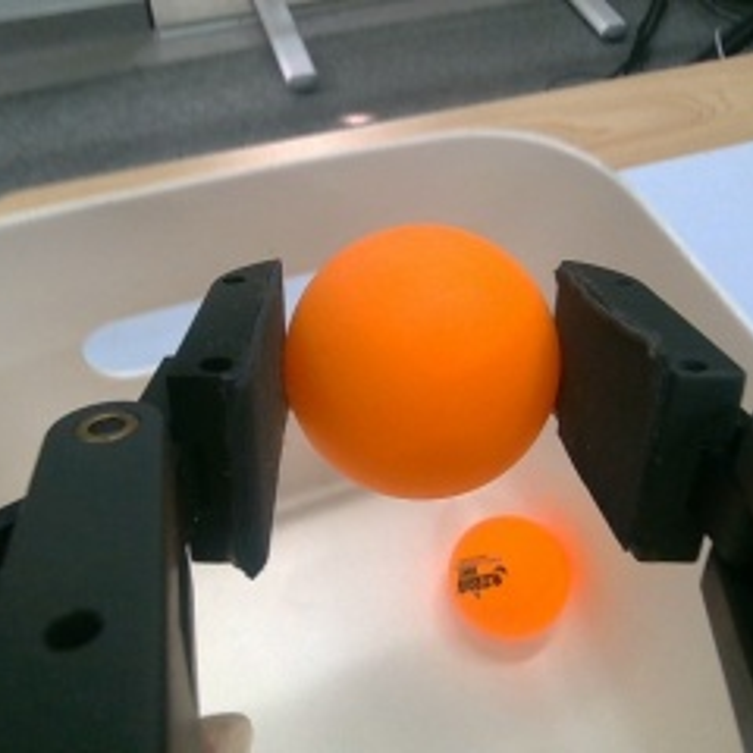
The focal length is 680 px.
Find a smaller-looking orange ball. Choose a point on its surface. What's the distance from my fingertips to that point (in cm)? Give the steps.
Where the fingertips would meet: at (405, 347), depth ≈ 10.8 cm
Smaller-looking orange ball: at (512, 575), depth ≈ 22.4 cm
Forward = object depth - fingertip depth = 22.4 - 10.8 = 11.6 cm
Right of the fingertips ≈ 4.0 cm
Down from the fingertips ≈ 7.0 cm
Total distance = √(forward² + right² + down²) = √(11.6² + 4.0² + 7.0²) = 14.1 cm
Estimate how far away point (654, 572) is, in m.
0.194
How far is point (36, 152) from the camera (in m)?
1.362
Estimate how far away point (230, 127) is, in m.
1.435
